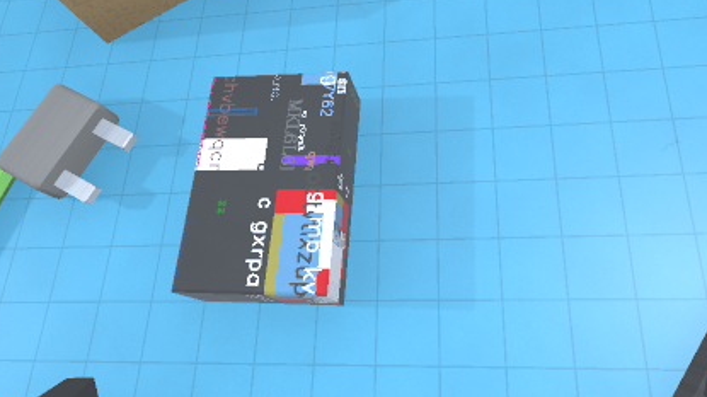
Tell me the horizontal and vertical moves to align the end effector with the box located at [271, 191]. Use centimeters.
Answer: left by 3.8, up by 1.2
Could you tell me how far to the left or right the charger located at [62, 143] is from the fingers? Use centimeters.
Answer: left by 11.6
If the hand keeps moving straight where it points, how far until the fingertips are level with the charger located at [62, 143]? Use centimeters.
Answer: 10.1
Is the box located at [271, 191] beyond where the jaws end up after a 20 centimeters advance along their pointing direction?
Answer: No.
